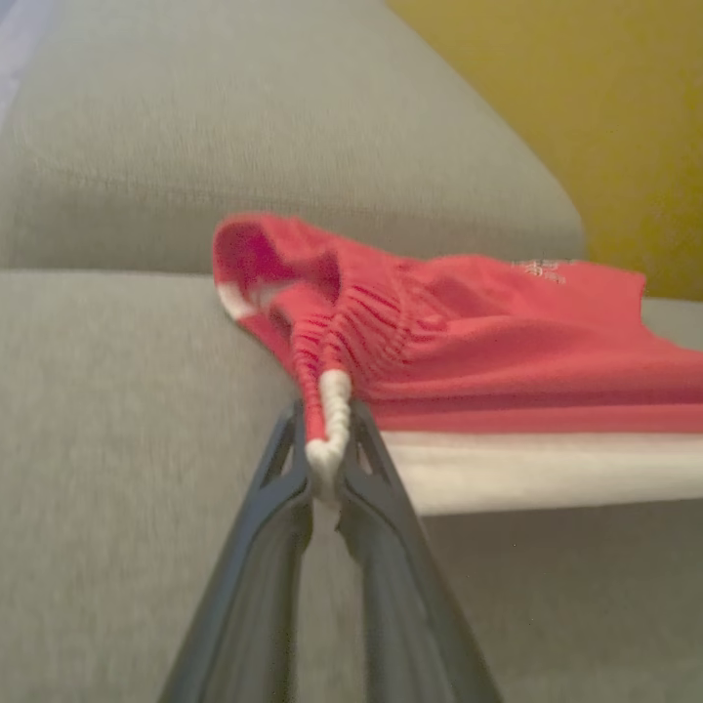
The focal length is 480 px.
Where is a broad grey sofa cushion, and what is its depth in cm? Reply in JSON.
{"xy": [207, 108], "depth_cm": 40.2}
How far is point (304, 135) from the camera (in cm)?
41.3
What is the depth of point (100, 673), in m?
0.114
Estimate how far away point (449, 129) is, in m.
0.487
